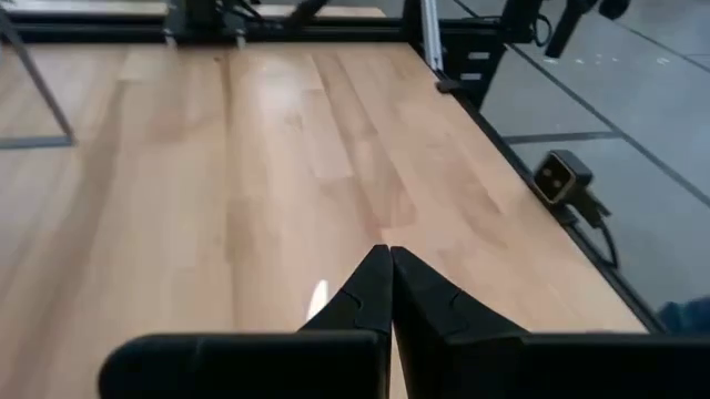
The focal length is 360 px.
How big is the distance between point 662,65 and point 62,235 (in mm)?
4047

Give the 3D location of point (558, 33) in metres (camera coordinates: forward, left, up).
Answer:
(0.631, -0.356, 0.301)

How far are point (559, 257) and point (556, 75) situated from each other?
2.806 metres

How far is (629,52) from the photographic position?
3.133 metres

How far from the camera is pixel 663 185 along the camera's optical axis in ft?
5.968

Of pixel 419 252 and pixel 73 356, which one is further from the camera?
pixel 419 252

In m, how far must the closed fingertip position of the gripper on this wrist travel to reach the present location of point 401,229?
0.244

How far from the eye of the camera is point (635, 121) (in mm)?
2278

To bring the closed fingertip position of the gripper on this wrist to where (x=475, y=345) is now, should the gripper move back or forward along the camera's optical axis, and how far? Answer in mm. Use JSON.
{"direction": "back", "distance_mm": 61}

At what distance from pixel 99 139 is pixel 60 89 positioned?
13.2 cm

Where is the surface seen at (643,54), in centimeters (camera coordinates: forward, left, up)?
(312.2, -251.2, 130.5)

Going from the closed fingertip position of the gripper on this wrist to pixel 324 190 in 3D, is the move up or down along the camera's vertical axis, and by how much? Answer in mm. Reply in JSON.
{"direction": "up", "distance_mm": 33}

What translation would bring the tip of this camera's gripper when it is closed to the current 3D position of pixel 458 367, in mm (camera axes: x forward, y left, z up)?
(-57, -5, -5)

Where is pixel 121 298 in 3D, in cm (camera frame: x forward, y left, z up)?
(27.3, 18.1, -7.3)

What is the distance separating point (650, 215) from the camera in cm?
164.6

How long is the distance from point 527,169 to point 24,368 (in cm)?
49.6

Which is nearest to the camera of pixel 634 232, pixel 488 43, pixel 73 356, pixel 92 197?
pixel 73 356

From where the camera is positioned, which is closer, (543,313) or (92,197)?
(543,313)

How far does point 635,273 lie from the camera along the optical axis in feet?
4.559

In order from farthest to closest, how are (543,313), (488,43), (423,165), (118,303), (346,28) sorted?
(488,43), (346,28), (423,165), (543,313), (118,303)

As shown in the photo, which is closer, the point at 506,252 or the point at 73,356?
the point at 73,356

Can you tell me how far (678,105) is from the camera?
249.1 centimetres

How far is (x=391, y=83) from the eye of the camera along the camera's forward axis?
557 mm

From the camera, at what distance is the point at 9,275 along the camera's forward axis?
276 mm

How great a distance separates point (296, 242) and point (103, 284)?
15.4 centimetres

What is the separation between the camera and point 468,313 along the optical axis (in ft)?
0.216

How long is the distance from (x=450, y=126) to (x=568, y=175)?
6.80 inches
